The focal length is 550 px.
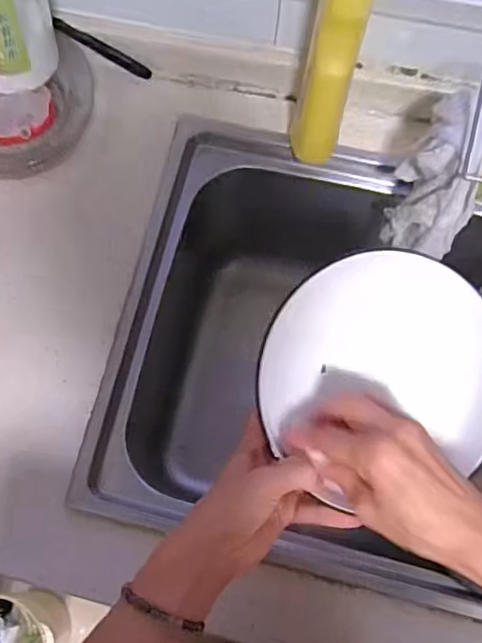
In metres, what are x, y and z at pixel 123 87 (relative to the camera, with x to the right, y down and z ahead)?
(-0.137, -0.254, 0.678)

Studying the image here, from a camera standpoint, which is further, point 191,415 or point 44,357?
point 191,415

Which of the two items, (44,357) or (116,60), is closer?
(44,357)

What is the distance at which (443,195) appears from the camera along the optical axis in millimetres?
537

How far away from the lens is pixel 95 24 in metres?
0.667

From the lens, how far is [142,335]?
587 millimetres

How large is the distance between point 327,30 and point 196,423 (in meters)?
0.455

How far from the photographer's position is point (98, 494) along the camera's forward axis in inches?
20.49

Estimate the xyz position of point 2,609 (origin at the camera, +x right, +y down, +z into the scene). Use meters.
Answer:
(-0.461, 0.555, 0.929)

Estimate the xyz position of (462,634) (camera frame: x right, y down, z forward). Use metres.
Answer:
(0.205, 0.291, 0.476)

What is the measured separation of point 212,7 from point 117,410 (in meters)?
0.455

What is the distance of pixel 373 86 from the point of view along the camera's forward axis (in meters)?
0.660

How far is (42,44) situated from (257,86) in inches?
9.18

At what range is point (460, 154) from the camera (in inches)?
20.37

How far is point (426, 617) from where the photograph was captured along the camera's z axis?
1.578 ft

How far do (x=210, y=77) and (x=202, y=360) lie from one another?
0.329 meters

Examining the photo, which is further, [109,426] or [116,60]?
[116,60]

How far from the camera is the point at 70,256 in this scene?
2.046 ft

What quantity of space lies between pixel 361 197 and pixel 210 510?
0.444m

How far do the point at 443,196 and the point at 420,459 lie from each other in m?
0.292

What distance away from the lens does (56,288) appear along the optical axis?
2.003 feet
